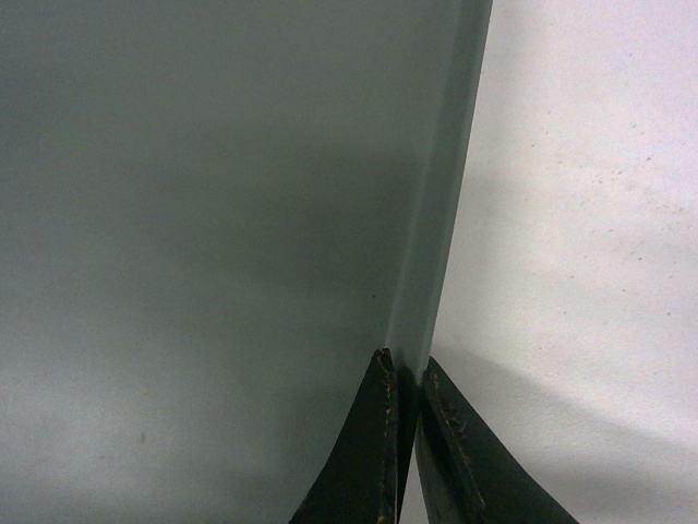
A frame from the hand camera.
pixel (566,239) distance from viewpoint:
121 mm
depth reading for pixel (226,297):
110 mm
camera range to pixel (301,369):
106 mm
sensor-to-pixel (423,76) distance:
131 mm
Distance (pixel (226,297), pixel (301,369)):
26 mm
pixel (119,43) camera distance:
140 mm
